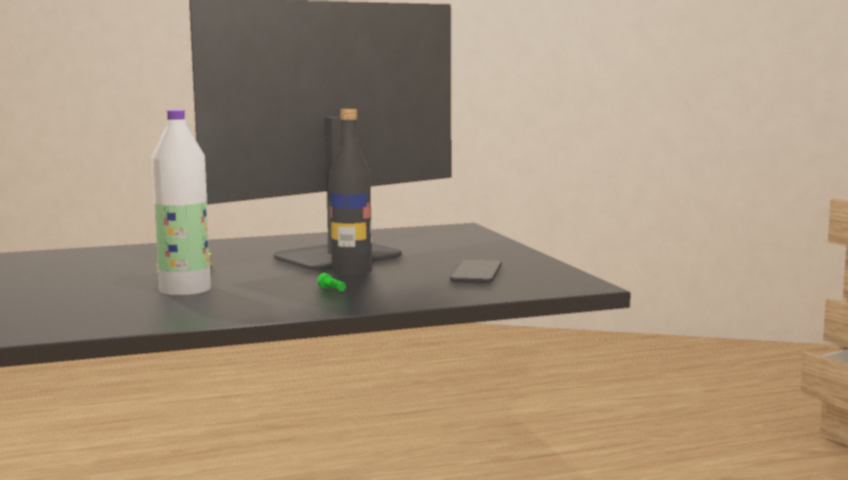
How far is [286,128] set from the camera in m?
1.947

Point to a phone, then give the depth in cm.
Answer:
(476, 271), 188.0 cm

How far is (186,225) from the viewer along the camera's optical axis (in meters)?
1.739

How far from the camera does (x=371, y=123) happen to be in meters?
2.068

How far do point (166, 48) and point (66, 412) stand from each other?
1.817 m

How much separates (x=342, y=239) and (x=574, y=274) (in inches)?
16.95

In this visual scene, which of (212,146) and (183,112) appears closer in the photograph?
(183,112)

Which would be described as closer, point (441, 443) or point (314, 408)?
point (441, 443)

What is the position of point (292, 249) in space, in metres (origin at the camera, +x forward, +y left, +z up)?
(2.092, 0.268, -0.019)

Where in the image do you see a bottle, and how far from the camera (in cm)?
(180, 210), 173.1 cm

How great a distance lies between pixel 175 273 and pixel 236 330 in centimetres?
25.4

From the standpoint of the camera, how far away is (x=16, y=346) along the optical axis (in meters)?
1.461

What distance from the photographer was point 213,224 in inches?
180.48

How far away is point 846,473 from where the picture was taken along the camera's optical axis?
2798 mm

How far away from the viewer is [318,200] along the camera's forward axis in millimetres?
4436

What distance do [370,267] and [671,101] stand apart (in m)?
2.397

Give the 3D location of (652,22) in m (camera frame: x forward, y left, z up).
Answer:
(3.953, -0.879, 0.836)

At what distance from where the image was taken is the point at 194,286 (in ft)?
5.782

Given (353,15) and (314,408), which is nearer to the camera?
(353,15)
